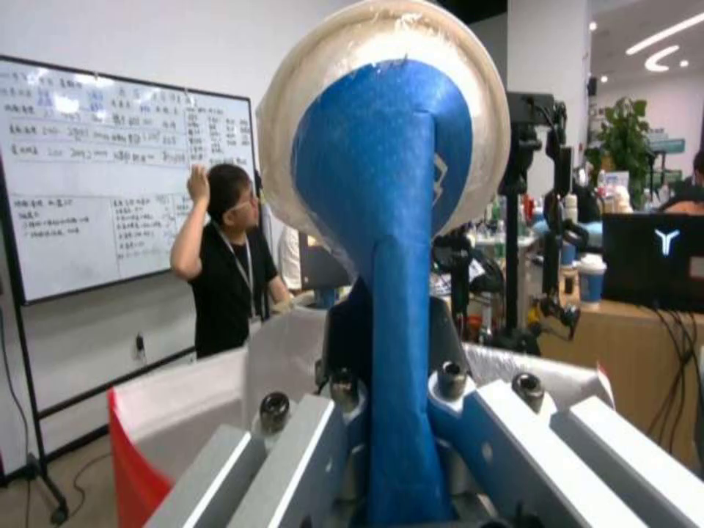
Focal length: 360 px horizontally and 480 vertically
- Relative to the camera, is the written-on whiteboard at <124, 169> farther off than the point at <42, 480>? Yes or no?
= Yes.
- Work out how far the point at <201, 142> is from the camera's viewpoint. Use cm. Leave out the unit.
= 253.0
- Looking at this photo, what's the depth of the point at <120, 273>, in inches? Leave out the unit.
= 84.2
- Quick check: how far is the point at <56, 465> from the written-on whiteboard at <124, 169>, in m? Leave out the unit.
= 1.359
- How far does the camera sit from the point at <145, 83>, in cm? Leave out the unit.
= 222.0
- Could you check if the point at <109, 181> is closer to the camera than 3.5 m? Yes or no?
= Yes.
